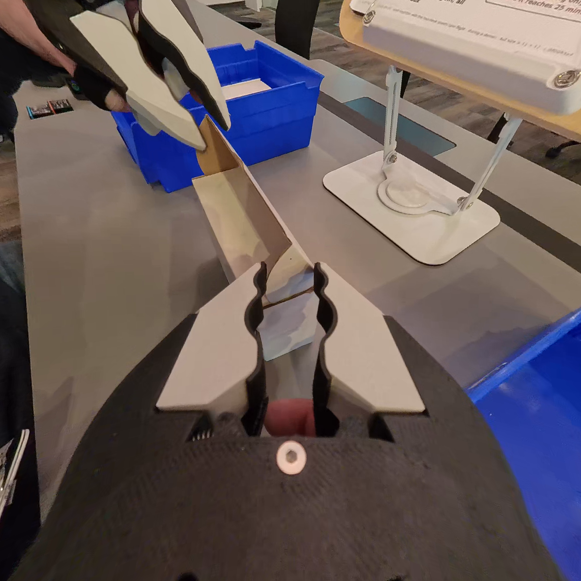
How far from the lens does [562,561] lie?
6.48 inches

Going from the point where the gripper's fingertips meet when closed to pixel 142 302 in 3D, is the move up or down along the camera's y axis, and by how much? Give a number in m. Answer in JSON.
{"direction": "down", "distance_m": 0.029}

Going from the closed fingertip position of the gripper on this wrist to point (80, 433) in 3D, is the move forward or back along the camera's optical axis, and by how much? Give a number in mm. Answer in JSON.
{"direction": "forward", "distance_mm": 53}

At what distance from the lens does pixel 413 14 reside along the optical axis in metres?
0.23

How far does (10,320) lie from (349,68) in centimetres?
346.1

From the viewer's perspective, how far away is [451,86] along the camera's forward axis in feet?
0.74

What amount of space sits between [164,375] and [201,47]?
0.793ft

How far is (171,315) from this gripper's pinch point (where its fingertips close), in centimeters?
17.8

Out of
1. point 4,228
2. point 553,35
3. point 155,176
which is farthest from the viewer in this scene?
point 4,228

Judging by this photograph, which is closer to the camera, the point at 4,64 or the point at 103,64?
the point at 103,64

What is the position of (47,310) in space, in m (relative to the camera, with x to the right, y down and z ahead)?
(-0.266, 0.022, 0.267)

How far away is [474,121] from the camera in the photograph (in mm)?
1973

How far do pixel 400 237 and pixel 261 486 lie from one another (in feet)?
1.10

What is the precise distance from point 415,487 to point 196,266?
11.80 inches

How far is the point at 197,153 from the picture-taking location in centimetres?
21.0

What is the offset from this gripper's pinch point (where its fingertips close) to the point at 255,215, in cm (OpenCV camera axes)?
(-2.8, -4.3, 3.6)

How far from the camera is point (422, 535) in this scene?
40 mm

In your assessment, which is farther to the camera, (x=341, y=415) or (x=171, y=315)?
(x=171, y=315)

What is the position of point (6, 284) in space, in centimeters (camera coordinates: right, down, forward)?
(-33.6, -0.7, 28.8)

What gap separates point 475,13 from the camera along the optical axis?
0.21 metres

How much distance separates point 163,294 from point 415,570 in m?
0.30

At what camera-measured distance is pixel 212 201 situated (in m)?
0.20

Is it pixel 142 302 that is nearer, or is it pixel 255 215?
pixel 255 215

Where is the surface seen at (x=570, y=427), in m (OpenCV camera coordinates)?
(0.238, 0.116, 0.207)

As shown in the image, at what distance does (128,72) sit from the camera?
0.16m

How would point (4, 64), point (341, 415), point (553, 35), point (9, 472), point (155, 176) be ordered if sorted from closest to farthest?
point (341, 415) → point (9, 472) → point (553, 35) → point (4, 64) → point (155, 176)

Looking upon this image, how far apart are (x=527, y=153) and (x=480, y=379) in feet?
7.63
